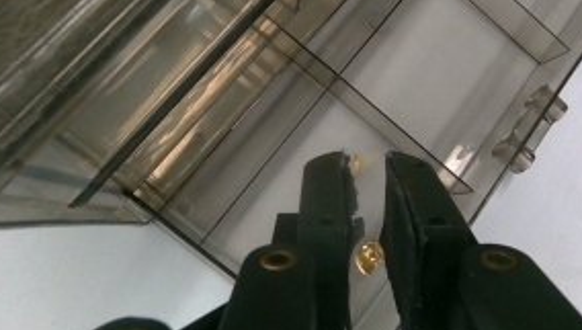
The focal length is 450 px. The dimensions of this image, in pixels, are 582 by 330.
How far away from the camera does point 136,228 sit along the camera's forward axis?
0.528 ft

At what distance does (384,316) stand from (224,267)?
0.202 feet

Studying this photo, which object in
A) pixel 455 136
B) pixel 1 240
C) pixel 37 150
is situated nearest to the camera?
pixel 37 150

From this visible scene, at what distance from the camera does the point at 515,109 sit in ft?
0.571

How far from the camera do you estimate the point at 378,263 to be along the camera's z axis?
0.537 feet

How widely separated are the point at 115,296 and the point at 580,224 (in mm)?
184

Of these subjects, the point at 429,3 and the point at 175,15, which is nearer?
the point at 175,15

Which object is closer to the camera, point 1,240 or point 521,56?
point 1,240

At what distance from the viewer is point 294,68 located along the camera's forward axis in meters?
0.172

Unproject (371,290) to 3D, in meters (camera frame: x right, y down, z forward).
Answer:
(0.031, 0.047, 0.165)

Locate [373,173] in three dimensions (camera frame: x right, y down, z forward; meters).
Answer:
(0.033, 0.003, 0.172)

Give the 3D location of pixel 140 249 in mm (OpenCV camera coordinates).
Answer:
(-53, 30, 160)

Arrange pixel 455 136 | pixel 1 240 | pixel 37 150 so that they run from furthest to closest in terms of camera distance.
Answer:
pixel 455 136, pixel 1 240, pixel 37 150

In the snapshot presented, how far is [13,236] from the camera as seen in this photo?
0.515 ft

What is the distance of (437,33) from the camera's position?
181 mm

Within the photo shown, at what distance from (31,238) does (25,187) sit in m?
0.104

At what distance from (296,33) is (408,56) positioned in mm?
47

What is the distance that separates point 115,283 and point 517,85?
0.575 ft

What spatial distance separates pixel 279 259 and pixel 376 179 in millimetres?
107

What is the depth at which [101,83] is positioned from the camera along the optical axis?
0.067 metres

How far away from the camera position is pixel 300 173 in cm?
16.9

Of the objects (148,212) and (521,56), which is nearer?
(148,212)

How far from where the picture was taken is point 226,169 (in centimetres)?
16.6
